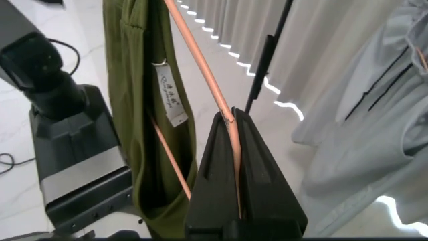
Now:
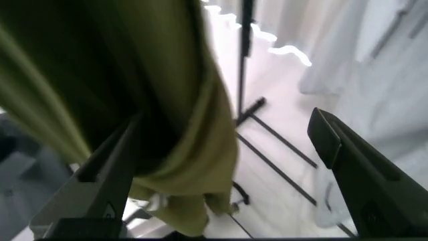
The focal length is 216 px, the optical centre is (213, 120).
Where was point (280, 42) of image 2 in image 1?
[284, 98]
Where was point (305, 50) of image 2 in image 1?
[303, 110]
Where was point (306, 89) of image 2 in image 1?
[297, 139]
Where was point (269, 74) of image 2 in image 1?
[269, 121]
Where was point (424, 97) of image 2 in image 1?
[367, 150]
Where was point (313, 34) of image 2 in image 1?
[313, 97]
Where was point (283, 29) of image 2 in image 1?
[288, 87]
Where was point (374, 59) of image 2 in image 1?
[346, 122]
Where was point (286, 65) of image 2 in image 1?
[285, 118]
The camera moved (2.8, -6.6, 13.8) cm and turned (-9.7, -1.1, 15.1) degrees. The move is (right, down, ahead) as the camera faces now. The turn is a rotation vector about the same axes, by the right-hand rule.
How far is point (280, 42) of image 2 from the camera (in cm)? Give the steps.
Match in image 1: (284, 98)
Lens distortion: small
Without the rotation = (284, 98) rotated by (9.7, 1.1, -15.1) degrees = (278, 41)
Shift in x = 278 - 280 = -2 px, too small to triangulate
Depth by eye ~ 141.6 cm
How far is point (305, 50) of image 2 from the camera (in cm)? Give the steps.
Match in image 1: (303, 110)
Lens distortion: small
Without the rotation = (303, 110) rotated by (9.7, 1.1, -15.1) degrees = (300, 48)
Shift in x = 300 - 305 = -5 px, too small to triangulate
Depth by eye ~ 135.9 cm
